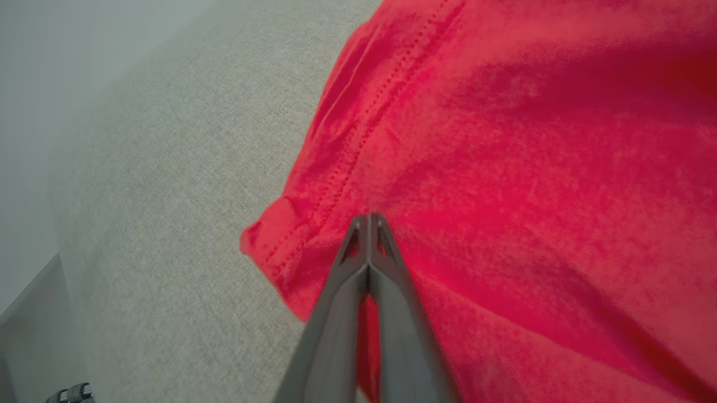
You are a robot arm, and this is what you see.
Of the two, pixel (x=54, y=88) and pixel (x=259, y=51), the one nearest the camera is pixel (x=259, y=51).
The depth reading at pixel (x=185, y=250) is 15.0 centimetres.
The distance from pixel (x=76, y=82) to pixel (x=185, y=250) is 64.5 centimetres.
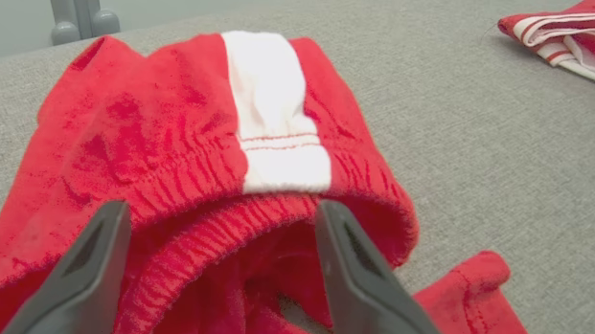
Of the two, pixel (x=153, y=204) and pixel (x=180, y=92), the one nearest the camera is pixel (x=153, y=204).
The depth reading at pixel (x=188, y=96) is 13.0 centimetres.
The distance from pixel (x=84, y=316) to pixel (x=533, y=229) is 22.2 centimetres.
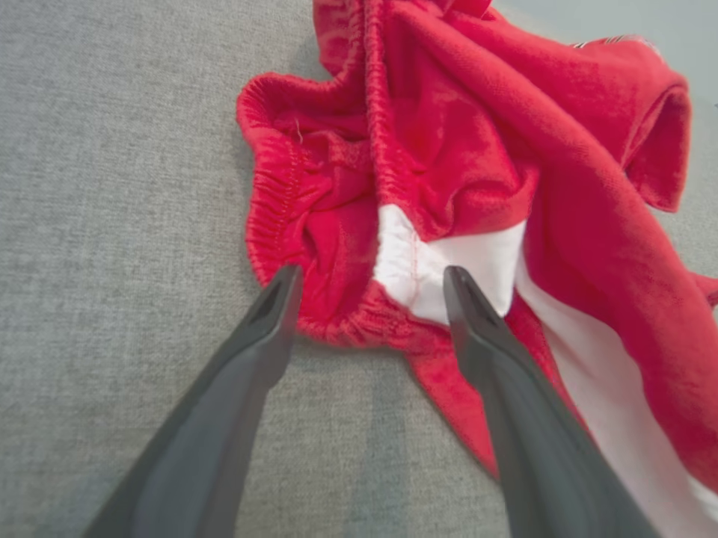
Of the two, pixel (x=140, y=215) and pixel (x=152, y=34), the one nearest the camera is pixel (x=140, y=215).
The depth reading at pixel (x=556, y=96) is 11.0 centimetres.
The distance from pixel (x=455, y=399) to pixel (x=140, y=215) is 11.6 centimetres.
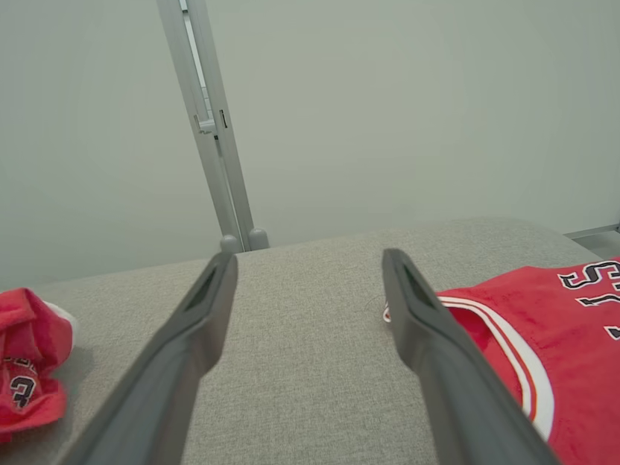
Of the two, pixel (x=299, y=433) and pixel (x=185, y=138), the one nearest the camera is pixel (x=299, y=433).
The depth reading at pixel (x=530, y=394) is 21.4 centimetres.
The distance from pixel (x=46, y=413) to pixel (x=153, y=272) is 22.9 centimetres.
